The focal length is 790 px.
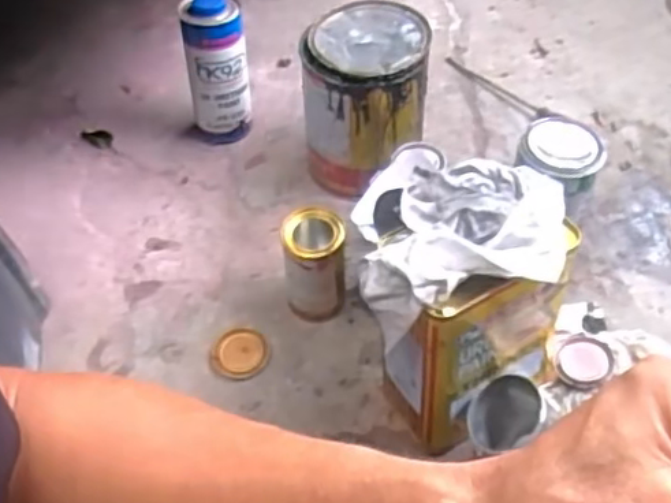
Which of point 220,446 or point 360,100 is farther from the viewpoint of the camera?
point 360,100

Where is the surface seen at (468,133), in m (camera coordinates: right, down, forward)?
(0.197, -0.177, 1.149)

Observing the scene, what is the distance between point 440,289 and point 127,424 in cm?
35.1

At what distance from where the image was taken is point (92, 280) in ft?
3.334

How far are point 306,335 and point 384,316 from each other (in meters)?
0.261

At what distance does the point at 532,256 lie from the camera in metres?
0.660

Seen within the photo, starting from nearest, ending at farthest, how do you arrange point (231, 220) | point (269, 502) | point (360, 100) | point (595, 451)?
point (595, 451) < point (269, 502) < point (360, 100) < point (231, 220)

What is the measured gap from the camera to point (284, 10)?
134.3 cm

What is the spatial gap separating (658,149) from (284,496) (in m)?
0.953

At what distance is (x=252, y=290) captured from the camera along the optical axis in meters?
0.976

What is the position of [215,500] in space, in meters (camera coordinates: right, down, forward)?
(-0.048, 0.099, 0.330)

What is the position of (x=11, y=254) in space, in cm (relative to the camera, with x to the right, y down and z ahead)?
(-37.6, 0.1, 93.2)

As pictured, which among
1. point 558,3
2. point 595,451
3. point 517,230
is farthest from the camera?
point 558,3

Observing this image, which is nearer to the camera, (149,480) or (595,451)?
(595,451)

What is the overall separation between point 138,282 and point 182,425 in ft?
2.228

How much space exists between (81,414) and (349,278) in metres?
0.635

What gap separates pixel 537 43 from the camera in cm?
125.8

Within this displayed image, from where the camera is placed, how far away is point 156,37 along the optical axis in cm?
134.1

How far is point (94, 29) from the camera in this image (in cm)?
133.2

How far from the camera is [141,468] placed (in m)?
0.344

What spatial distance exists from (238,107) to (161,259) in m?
0.238

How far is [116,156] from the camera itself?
1.135 m
